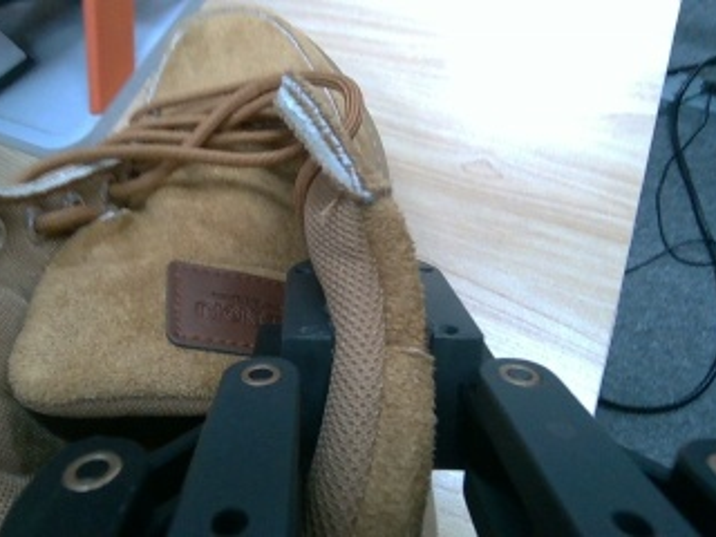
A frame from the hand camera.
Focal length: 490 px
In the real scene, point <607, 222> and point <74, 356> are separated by 24.9 centimeters, point to point.
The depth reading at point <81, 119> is 26.6 centimeters.
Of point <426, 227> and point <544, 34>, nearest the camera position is point <426, 227>.
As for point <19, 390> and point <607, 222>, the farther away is point <607, 222>.
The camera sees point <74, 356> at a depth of 8.9 centimeters.
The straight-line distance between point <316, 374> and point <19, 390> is 5.6 centimeters.
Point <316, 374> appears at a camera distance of 7.9 centimeters.
